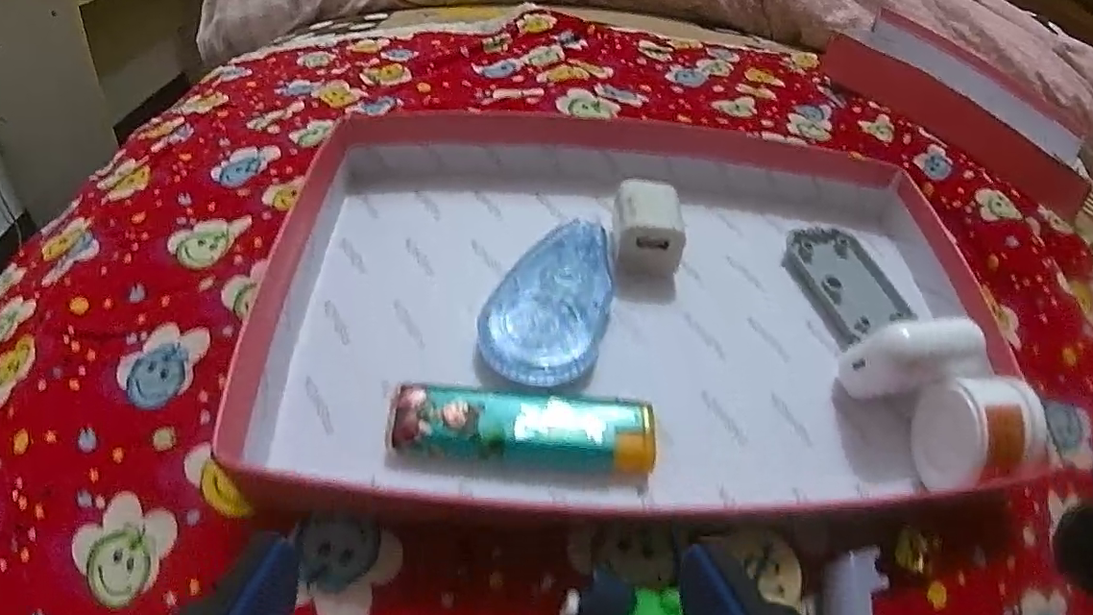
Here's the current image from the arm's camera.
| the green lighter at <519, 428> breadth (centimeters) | 2 |
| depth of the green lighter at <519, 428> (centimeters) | 17 |
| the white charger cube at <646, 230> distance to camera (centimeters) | 21 |
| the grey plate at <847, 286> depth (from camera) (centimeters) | 21 |
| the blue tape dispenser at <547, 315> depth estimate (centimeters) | 20 |
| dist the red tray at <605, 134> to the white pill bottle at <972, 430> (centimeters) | 19 |
